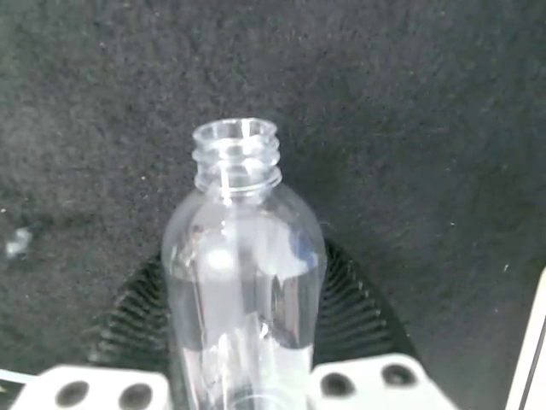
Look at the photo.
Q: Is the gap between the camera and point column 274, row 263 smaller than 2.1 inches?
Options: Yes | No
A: No
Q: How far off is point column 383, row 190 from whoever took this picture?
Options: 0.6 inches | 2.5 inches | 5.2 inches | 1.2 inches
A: 5.2 inches
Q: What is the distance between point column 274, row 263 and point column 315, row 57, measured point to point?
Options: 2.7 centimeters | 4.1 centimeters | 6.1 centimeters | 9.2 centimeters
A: 6.1 centimeters
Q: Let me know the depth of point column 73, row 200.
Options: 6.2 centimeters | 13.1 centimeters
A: 13.1 centimeters
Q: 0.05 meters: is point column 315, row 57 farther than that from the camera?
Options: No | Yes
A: Yes
